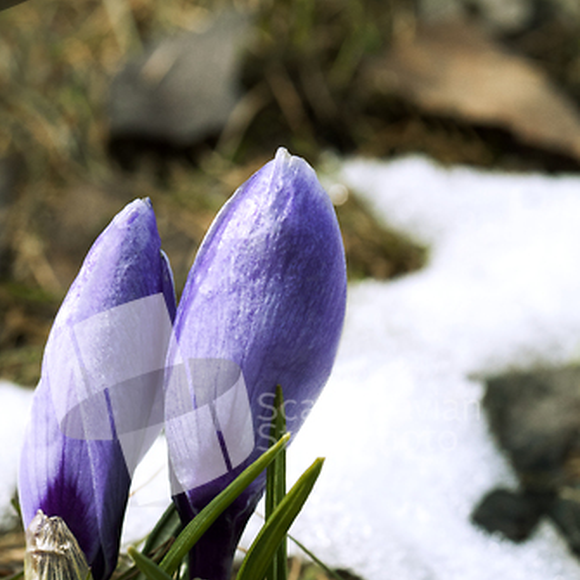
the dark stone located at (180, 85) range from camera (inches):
12.1
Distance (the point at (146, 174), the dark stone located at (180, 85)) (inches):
1.0
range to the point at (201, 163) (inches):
11.8
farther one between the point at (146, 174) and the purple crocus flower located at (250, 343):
point at (146, 174)
